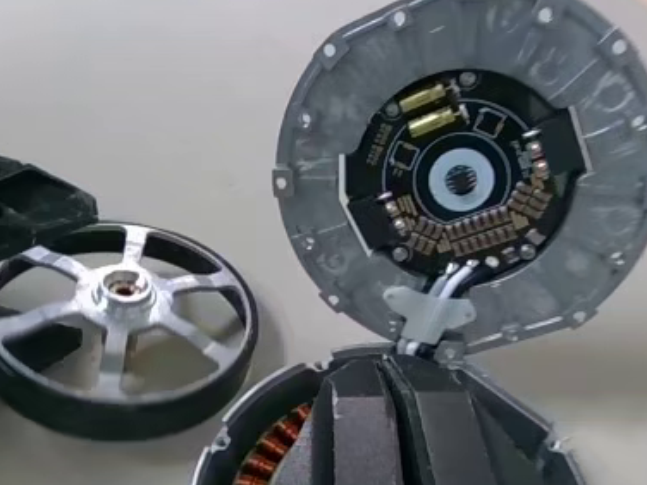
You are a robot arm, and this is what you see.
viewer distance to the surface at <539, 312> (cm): 17.2
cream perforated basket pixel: not in the image
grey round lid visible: true
